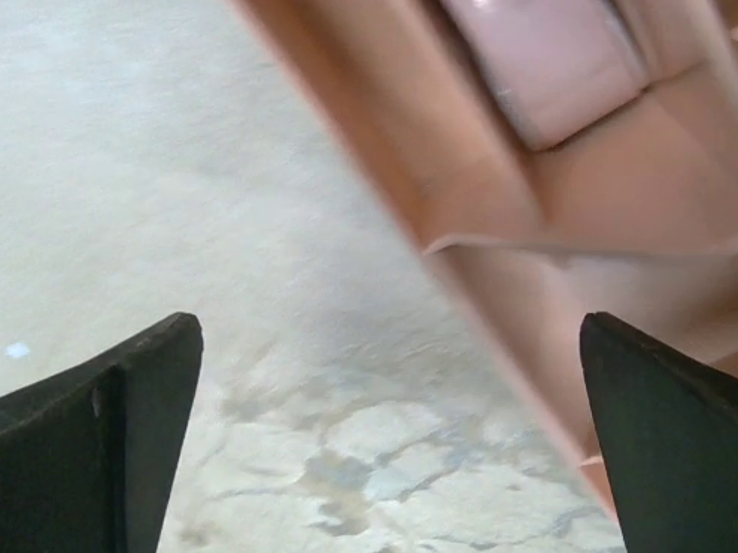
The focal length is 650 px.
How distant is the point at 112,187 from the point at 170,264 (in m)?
0.029

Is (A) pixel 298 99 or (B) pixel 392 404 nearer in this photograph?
(A) pixel 298 99

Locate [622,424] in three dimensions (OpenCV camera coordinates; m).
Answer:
(0.048, 0.028, 0.121)

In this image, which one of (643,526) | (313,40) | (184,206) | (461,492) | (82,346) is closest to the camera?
(643,526)

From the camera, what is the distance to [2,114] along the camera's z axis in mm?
182

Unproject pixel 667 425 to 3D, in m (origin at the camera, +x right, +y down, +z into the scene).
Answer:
(0.048, 0.024, 0.102)

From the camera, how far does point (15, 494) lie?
8.0 cm

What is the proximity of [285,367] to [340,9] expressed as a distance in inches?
4.64

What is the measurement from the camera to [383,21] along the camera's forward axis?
6.26 inches

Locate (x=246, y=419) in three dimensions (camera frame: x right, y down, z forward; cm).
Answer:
(-4.4, 5.2, 23.7)

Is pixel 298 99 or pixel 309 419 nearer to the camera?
pixel 298 99

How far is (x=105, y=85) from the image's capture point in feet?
0.575

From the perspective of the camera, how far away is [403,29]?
0.159 metres

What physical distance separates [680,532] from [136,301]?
0.172m

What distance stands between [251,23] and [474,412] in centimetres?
14.6

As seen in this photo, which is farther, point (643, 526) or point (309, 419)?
point (309, 419)

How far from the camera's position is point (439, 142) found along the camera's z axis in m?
0.171

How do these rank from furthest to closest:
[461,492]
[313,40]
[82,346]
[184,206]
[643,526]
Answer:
[461,492], [82,346], [184,206], [313,40], [643,526]

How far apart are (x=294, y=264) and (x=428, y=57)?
75 mm

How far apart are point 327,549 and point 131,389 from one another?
0.189 m

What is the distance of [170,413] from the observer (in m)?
0.131

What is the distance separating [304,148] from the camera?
180 millimetres

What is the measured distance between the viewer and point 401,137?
0.568 feet
